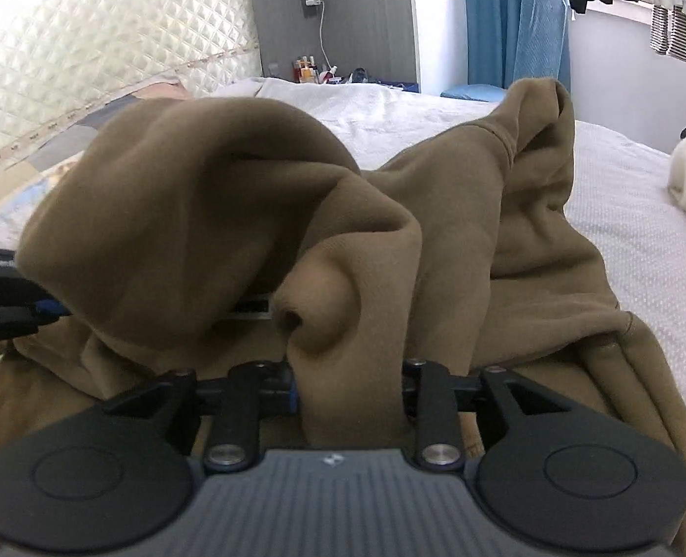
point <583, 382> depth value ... 18.6 cm
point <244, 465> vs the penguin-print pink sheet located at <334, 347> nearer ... no penguin-print pink sheet in view
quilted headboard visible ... yes
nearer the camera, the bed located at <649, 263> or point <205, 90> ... the bed located at <649, 263>
